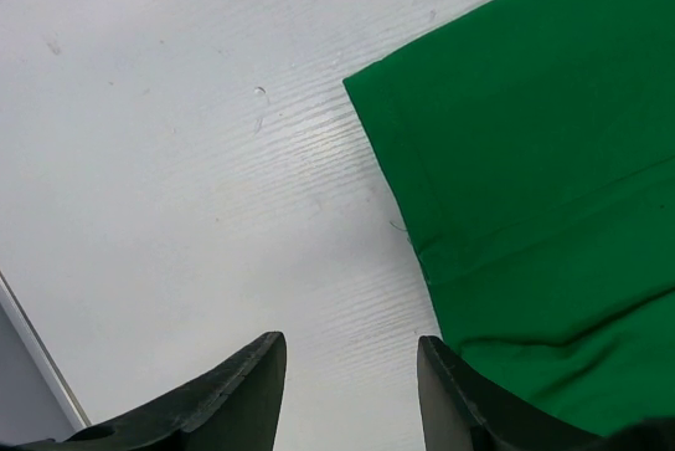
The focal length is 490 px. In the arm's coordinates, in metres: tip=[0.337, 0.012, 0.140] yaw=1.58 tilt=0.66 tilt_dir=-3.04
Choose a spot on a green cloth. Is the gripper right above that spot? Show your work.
Green cloth: at (570, 138)
Where the gripper would land: (375, 268)
Error right in the picture: about 0.097 m
Error up in the picture: about 0.068 m
Picture right, in the arm's axes = (cos(yaw), sin(yaw)) = (cos(1.58), sin(1.58)) = (-0.009, 1.000)
Picture up, in the arm's axes = (-sin(yaw), cos(yaw)) = (-1.000, -0.009)
Move = error right * picture right + error up * picture up = 0.097 * (-0.009, 1.000) + 0.068 * (-1.000, -0.009) = (-0.069, 0.096) m
Target = tip + move = (0.337, 0.012) + (-0.069, 0.096) = (0.268, 0.108) m
Distance to move = sqrt((-0.069)^2 + 0.096^2) = 0.118 m
Lined up (within 0.02 m)? 0.118 >= 0.02, so no
